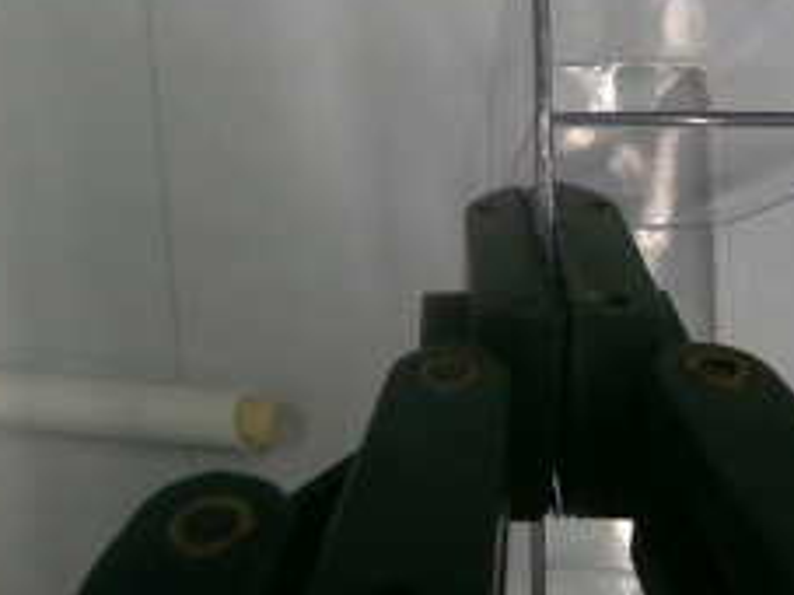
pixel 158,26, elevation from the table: 0 cm
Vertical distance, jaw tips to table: 8 cm
